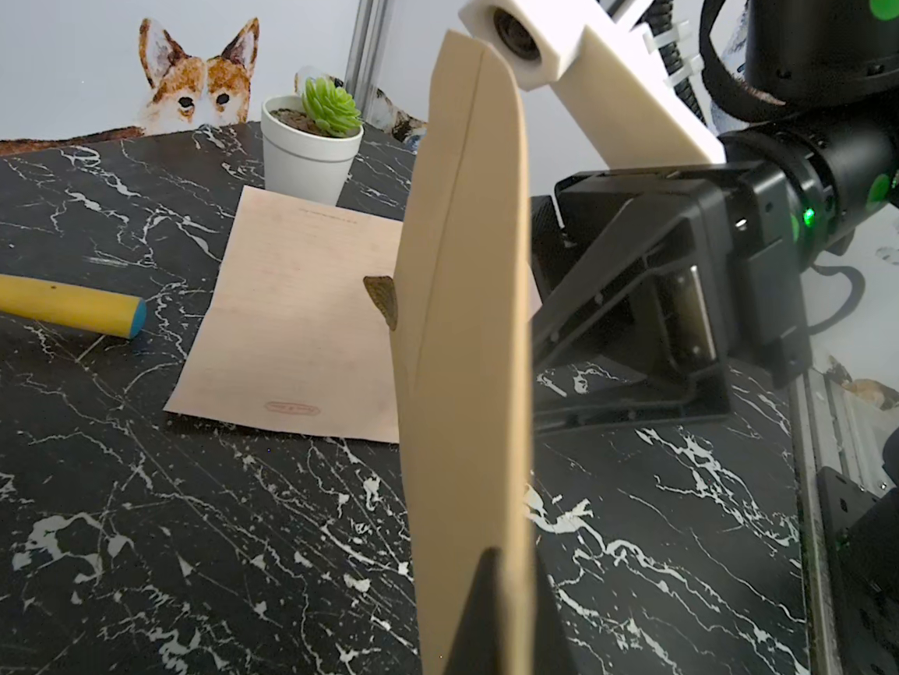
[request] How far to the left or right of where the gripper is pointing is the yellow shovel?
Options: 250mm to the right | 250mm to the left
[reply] 250mm to the left
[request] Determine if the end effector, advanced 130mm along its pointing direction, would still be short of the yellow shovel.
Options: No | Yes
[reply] Yes
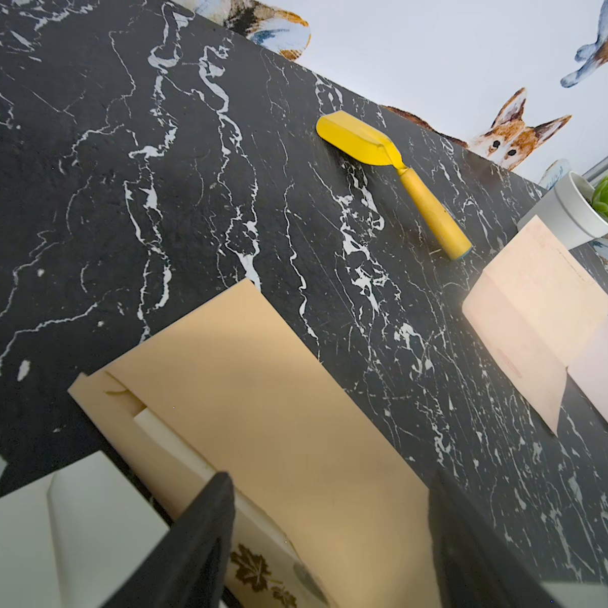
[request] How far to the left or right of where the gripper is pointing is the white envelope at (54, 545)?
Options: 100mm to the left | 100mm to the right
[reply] 100mm to the left
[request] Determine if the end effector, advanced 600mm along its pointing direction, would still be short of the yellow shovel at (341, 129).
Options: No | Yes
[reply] No
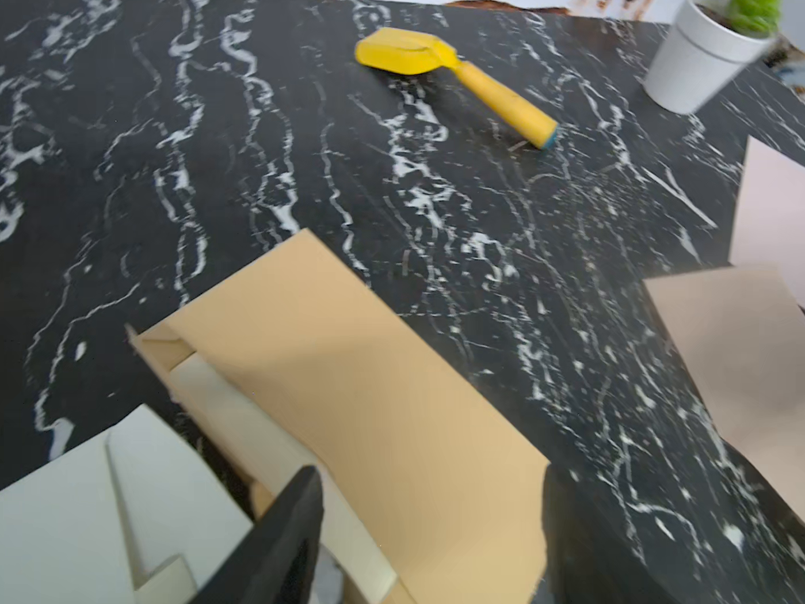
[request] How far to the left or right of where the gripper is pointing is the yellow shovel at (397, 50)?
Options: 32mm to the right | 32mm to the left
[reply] 32mm to the left
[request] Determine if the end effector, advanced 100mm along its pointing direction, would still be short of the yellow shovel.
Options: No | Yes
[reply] Yes
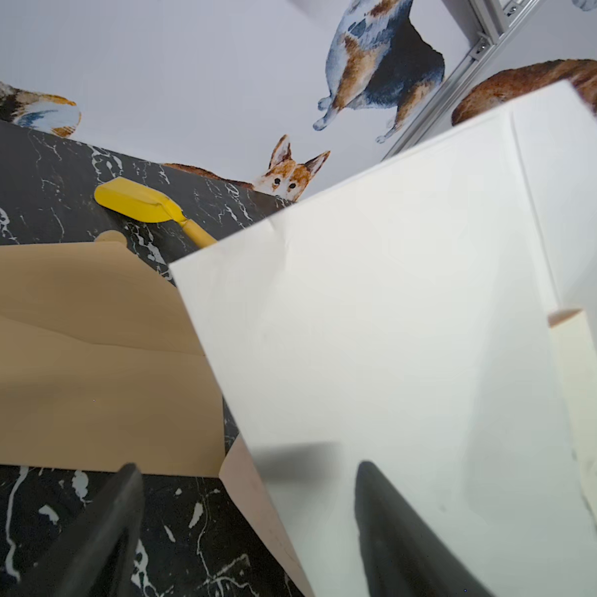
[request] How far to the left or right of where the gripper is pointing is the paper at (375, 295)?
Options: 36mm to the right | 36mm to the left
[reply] 36mm to the right
